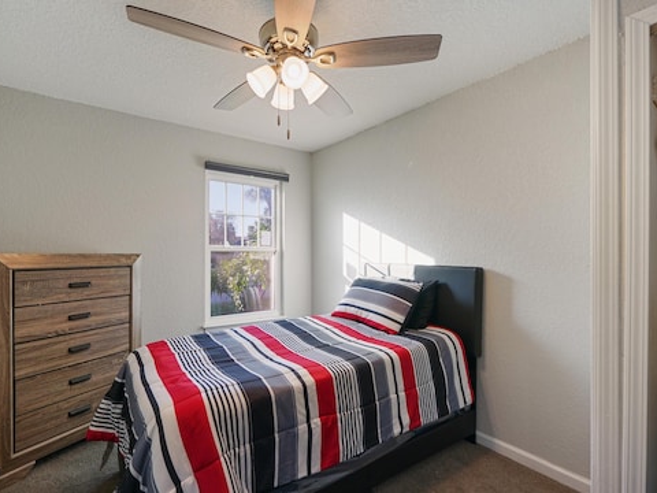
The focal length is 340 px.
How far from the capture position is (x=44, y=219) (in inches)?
92.1

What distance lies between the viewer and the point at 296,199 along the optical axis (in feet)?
12.2

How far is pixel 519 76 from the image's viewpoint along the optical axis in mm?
2130

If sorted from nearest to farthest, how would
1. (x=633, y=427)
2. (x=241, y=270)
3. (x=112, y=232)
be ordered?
(x=633, y=427), (x=112, y=232), (x=241, y=270)

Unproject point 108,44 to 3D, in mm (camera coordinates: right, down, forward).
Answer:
(-1205, -1101, 1787)

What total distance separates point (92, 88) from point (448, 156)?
2.55 m

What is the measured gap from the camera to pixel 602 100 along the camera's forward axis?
1.20 metres

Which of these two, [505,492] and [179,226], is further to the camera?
[179,226]

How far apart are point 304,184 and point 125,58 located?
212 centimetres

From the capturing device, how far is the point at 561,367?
197cm

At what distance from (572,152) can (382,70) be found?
117 cm

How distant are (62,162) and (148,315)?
1.34 m

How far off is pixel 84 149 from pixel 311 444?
2.62 metres

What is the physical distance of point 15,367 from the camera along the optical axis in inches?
69.1

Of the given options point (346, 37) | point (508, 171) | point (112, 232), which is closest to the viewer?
point (346, 37)

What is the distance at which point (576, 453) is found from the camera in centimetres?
189

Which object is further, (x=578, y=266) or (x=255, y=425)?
(x=578, y=266)

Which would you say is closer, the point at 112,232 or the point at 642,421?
the point at 642,421

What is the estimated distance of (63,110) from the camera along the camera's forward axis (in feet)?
7.91

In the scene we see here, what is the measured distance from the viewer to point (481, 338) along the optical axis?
2.29m

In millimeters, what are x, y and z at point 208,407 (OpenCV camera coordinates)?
(-442, 586, 1217)

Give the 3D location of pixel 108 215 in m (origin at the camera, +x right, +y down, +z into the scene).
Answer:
(-1.75, -0.24, 2.60)

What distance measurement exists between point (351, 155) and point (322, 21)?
5.73ft
